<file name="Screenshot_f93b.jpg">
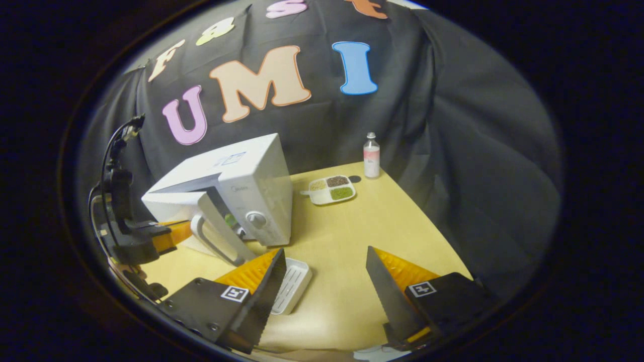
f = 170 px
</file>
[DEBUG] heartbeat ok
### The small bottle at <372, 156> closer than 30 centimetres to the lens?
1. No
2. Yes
1

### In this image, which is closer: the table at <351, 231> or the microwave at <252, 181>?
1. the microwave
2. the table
1

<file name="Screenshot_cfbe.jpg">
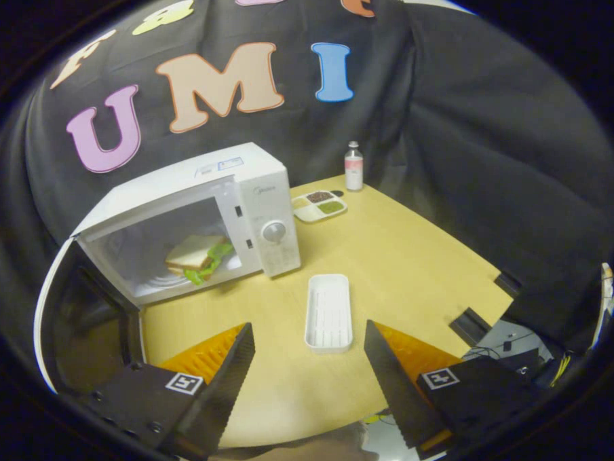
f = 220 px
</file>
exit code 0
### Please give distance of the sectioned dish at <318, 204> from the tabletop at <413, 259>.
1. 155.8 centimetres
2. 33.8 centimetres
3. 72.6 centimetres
2

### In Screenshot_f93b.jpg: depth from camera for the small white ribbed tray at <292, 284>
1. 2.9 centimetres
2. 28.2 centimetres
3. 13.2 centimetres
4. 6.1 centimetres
2

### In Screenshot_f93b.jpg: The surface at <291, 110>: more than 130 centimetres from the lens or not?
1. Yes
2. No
2

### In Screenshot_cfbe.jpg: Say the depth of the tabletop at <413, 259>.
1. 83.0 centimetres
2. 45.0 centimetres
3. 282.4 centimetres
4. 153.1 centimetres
2

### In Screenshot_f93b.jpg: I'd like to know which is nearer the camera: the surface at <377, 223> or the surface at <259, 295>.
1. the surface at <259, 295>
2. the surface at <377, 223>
1

